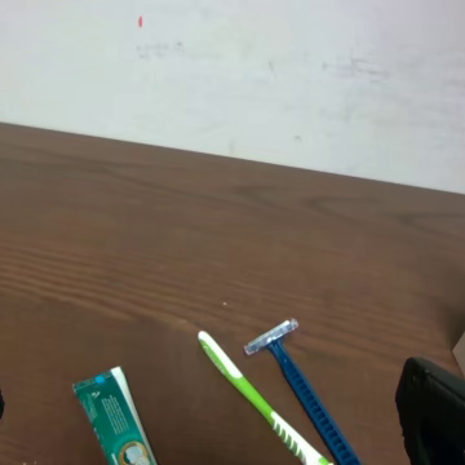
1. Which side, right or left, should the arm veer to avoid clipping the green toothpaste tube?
Right.
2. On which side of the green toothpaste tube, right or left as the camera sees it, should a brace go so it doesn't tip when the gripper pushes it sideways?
Left.
